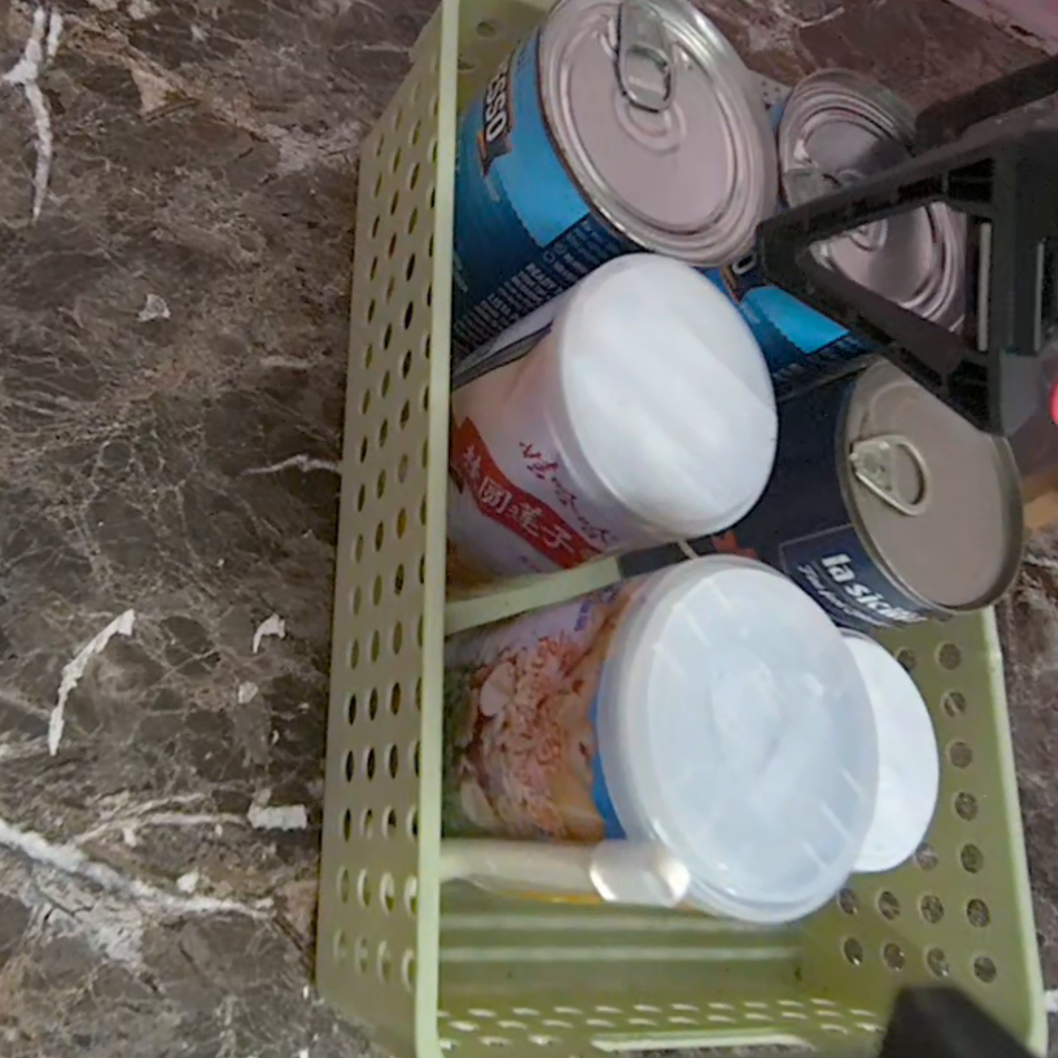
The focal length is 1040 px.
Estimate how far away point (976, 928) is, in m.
0.320
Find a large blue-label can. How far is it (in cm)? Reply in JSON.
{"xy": [613, 147], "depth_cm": 27.0}
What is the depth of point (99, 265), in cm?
32.5
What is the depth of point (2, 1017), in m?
0.262
